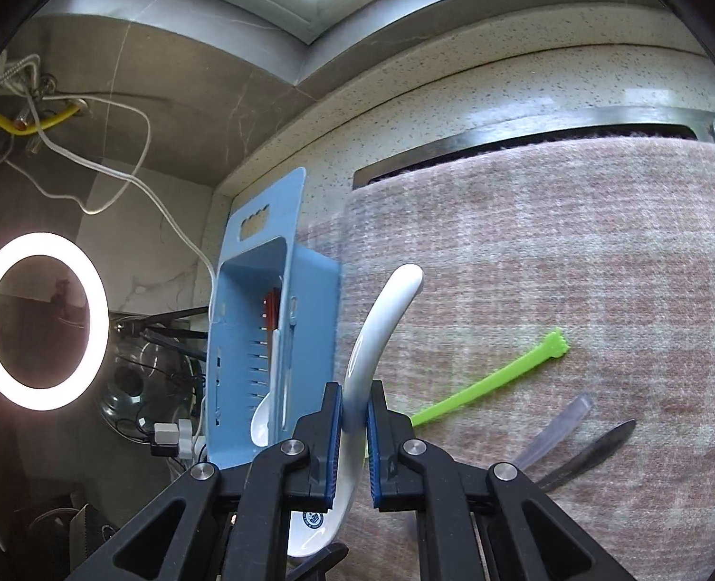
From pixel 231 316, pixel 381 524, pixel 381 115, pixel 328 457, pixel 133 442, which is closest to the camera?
pixel 328 457

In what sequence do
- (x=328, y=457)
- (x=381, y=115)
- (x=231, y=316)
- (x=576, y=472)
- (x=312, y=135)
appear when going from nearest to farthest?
(x=328, y=457) < (x=576, y=472) < (x=381, y=115) < (x=231, y=316) < (x=312, y=135)

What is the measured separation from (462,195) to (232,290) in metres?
0.29

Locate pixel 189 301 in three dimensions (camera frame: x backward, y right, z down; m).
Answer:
(-0.521, -0.337, 0.017)

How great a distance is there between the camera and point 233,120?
0.36 metres

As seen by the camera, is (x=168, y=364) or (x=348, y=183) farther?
(x=168, y=364)

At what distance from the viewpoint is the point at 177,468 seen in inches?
20.79

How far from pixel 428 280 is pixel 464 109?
0.18 m

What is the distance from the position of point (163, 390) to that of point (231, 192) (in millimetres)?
484

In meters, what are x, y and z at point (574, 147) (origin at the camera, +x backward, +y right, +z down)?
(-0.124, 0.128, -0.088)

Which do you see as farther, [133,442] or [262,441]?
[133,442]

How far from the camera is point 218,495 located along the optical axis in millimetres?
58

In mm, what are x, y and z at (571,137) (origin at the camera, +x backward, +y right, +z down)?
(-156, 161, -121)

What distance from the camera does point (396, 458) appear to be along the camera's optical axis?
0.244ft

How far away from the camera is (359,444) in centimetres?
11.2

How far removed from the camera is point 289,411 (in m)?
0.21

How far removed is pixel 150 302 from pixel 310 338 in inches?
16.70

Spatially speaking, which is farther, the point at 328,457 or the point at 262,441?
the point at 262,441

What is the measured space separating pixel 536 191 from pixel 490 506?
0.16 metres

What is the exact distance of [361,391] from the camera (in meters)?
0.11

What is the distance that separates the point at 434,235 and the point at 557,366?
0.11 metres

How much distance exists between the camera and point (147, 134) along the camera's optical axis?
34.4 cm

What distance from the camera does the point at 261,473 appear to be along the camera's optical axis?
6.3 centimetres
